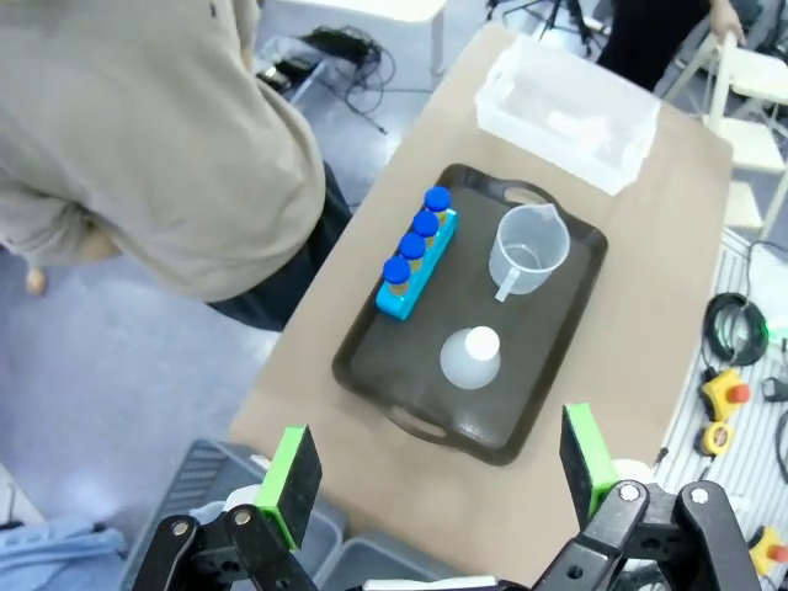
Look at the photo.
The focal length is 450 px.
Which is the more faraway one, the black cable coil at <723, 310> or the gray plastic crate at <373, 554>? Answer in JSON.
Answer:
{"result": "black cable coil"}
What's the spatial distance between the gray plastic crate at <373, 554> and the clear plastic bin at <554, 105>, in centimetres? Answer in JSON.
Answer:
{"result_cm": 81.2}
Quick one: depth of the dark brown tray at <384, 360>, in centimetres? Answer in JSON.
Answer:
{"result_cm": 63.6}
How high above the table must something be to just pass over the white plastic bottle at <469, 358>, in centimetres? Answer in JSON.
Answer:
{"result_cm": 14.7}
